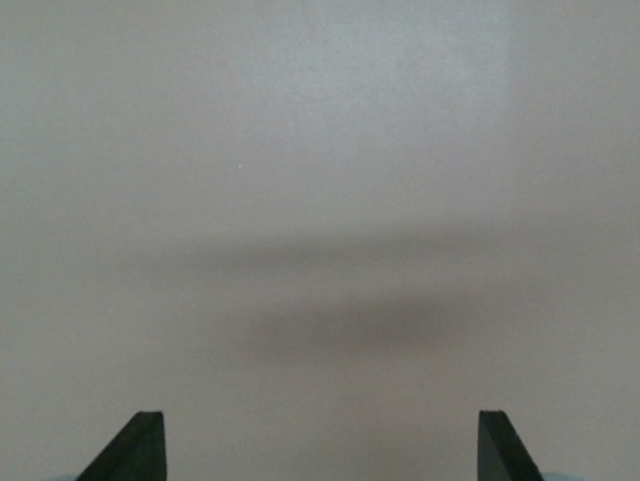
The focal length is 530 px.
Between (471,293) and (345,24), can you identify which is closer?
(345,24)

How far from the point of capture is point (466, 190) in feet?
1.738

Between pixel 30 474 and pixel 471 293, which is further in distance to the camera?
pixel 30 474

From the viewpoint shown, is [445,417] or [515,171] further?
[445,417]

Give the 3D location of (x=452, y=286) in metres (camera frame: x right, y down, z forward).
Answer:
(0.139, 0.048, 0.552)

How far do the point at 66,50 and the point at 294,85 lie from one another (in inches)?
8.97

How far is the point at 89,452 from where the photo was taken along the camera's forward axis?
2.015 feet

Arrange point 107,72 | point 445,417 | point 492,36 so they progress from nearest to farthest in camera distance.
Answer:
point 492,36 < point 107,72 < point 445,417

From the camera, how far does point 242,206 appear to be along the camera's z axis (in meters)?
0.551

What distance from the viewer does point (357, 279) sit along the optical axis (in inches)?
21.97

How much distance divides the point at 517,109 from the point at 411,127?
106 mm

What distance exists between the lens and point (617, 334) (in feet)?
1.793

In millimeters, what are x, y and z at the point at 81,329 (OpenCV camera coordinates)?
(-254, 94, 590)

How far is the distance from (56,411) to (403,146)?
1.551 feet

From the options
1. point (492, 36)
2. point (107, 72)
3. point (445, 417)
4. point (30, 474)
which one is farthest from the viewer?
point (30, 474)

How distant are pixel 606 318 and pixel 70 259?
568 millimetres

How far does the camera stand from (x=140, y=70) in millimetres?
531

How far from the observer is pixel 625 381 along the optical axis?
1.823 feet

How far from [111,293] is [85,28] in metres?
0.269

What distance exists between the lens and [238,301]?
0.571 m

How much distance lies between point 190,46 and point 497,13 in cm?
30.1

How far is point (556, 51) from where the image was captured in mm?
495

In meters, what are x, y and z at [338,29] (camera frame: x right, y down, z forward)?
(0.018, -0.205, 0.508)
